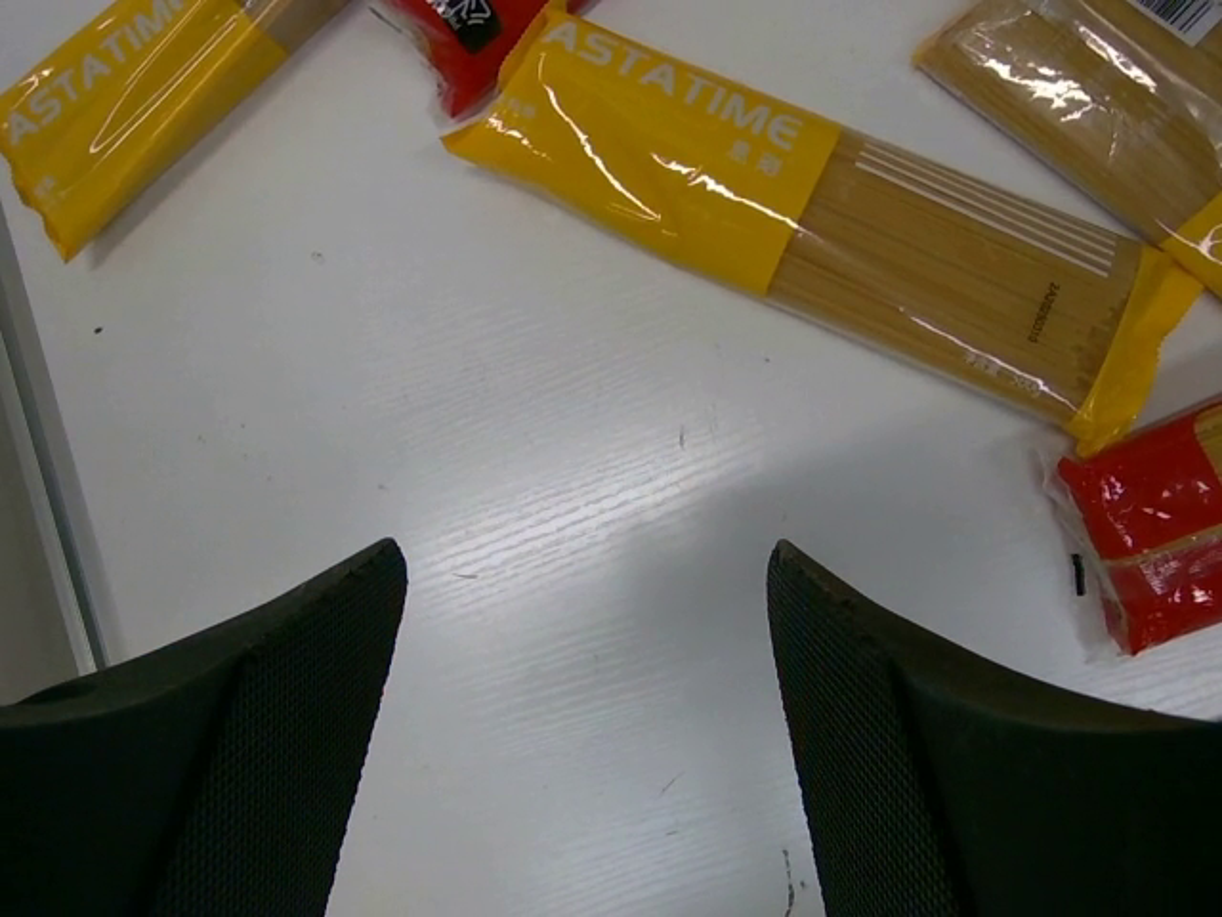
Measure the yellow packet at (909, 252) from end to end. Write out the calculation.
Actual size ~ 29.0 cm
Opposite edges: (505, 67), (1156, 366)
Size in pixels = sqrt((1156 - 505)**2 + (366 - 67)**2) = 716 px
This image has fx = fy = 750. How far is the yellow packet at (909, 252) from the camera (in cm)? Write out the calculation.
Depth = focal length * actual size / size in pixels = 750 * 29.0 / 716 = 30.4 cm
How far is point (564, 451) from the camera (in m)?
0.337
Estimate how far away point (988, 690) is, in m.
0.076
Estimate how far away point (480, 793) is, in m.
0.335
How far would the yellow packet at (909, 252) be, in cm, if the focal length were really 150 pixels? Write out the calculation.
Depth = focal length * actual size / size in pixels = 150 * 29.0 / 716 = 6.1 cm
